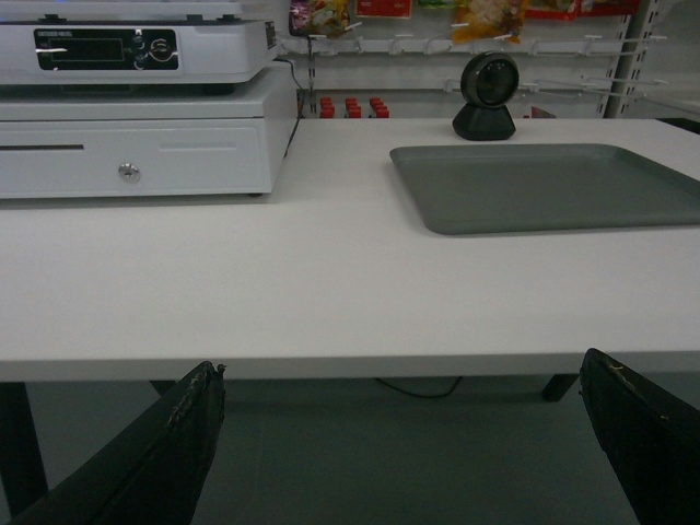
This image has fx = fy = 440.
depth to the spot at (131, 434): 2.9 in
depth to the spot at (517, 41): 48.1 in
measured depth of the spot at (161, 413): 3.1 in
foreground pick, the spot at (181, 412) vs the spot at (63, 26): The spot at (181, 412)
